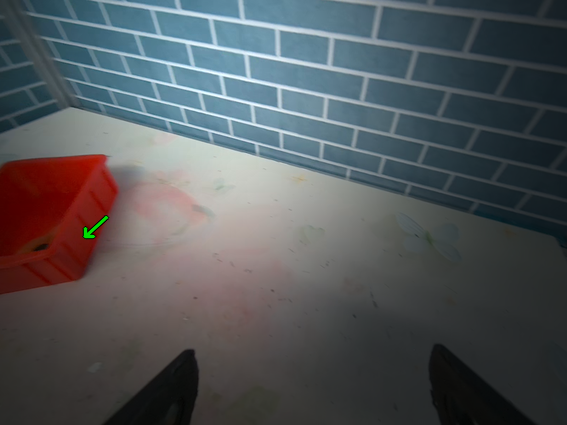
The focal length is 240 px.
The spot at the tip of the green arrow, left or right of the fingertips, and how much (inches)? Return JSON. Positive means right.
{"right_in": -11.7}
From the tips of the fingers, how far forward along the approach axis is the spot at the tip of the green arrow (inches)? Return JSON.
{"value_in": 8.6}
